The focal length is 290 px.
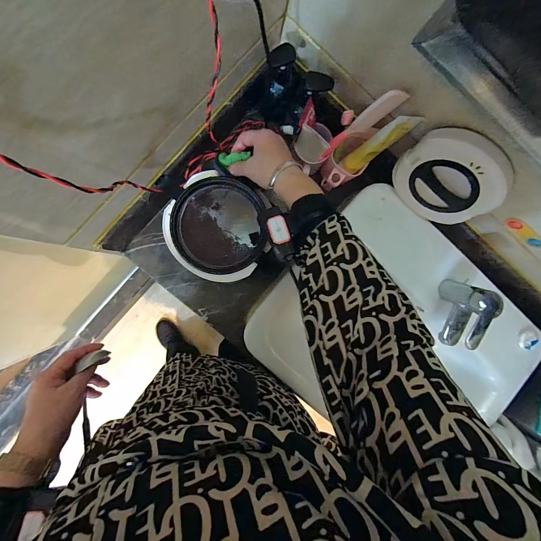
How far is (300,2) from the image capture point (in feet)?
1.500

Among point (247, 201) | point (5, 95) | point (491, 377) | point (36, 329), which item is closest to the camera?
point (5, 95)

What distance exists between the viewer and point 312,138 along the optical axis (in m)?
0.518

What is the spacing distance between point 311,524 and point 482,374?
645mm

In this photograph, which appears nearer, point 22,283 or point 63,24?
point 63,24

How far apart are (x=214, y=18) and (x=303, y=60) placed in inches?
12.56

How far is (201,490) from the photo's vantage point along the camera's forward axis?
188 millimetres

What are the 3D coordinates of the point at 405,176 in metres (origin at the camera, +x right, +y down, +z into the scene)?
(0.246, -0.170, 0.521)

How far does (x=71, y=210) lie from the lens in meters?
0.393

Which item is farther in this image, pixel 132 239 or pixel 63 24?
pixel 132 239

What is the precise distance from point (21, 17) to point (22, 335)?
1632mm

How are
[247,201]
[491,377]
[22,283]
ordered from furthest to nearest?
[22,283]
[491,377]
[247,201]

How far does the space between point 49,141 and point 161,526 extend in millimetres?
342

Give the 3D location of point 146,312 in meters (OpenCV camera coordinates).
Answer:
(-0.561, 0.191, 1.295)

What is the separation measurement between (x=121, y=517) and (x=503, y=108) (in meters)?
0.555

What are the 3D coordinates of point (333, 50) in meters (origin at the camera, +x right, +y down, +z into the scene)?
(0.107, -0.377, 0.491)

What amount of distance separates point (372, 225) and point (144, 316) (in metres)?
1.097

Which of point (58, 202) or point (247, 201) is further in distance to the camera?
point (247, 201)

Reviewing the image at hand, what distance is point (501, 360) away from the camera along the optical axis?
2.018 ft

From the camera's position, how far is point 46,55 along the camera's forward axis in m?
0.228

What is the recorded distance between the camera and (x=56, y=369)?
383 millimetres

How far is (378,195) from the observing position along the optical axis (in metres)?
0.567

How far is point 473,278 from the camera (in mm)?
582
